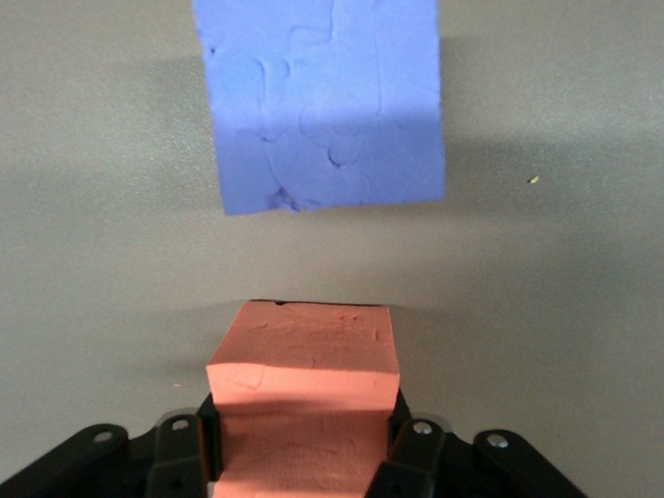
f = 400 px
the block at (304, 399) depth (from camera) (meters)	0.129
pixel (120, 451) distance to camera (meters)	0.106
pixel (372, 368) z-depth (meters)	0.128
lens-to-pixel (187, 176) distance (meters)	0.166
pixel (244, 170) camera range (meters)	0.106
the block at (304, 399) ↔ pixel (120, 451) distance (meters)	0.053
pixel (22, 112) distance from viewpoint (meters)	0.161
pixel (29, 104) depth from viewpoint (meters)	0.160
